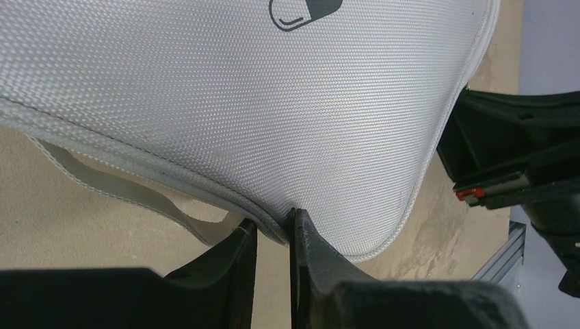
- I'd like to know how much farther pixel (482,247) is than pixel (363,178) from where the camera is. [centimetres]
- The gap is 35.1 cm.
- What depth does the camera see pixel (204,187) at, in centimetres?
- Close to 11.3 cm.
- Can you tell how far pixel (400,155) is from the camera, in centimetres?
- I'd say 17.6 cm.
